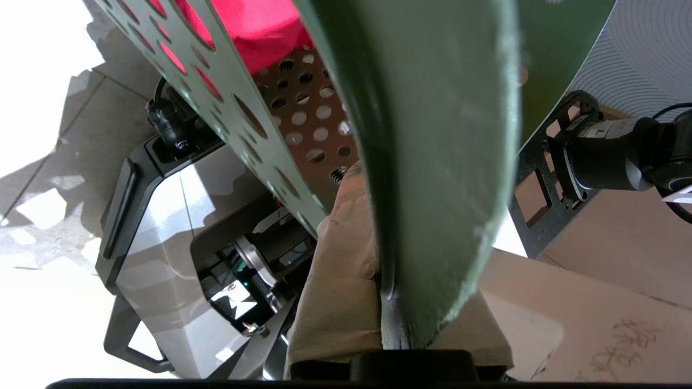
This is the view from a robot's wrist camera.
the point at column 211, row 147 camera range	15 inches
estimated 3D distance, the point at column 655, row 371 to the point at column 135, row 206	20 inches
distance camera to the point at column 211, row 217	17 inches
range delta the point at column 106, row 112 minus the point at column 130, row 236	5 inches
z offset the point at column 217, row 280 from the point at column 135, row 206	4 inches
